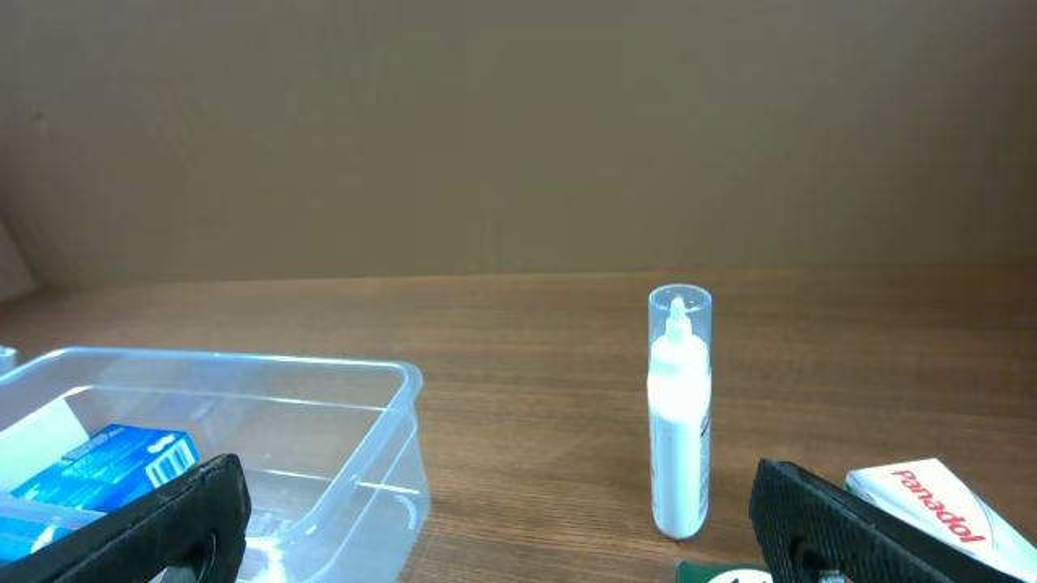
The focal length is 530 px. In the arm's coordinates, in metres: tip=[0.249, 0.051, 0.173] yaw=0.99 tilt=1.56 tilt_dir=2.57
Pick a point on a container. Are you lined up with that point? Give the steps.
Container: pixel (311, 415)
Spot straight below the gripper: below the picture
Offset right in the picture: about -0.154 m
Offset up in the picture: about 0.205 m
Picture right, in the arm's axes = (cos(yaw), sin(yaw)) = (cos(0.99), sin(0.99)) = (0.549, 0.836)
Picture up, in the arm's axes = (-sin(yaw), cos(yaw)) = (-0.836, 0.549)
Move = offset right * picture right + offset up * picture up = -0.154 * (0.549, 0.836) + 0.205 * (-0.836, 0.549) = (-0.256, -0.016) m
Target = tip + move = (0.249, 0.051) + (-0.256, -0.016) = (-0.007, 0.035) m
Length of the move = sqrt((-0.256)^2 + (-0.016)^2) = 0.256 m
Lined up (within 0.02 m)? 0.256 >= 0.02, so no
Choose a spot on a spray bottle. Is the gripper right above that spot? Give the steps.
Spray bottle: pixel (678, 302)
Spot straight below the gripper: below the picture
Offset right in the picture: about 0.070 m
Offset up in the picture: about 0.154 m
Picture right, in the arm's axes = (cos(yaw), sin(yaw)) = (cos(0.99), sin(0.99)) = (0.549, 0.836)
Picture up, in the arm's axes = (-sin(yaw), cos(yaw)) = (-0.836, 0.549)
Move = offset right * picture right + offset up * picture up = 0.070 * (0.549, 0.836) + 0.154 * (-0.836, 0.549) = (-0.090, 0.143) m
Target = tip + move = (0.249, 0.051) + (-0.090, 0.143) = (0.159, 0.194) m
Length of the move = sqrt((-0.090)^2 + 0.143^2) = 0.169 m
Lined up (within 0.02 m)? 0.169 >= 0.02, so no
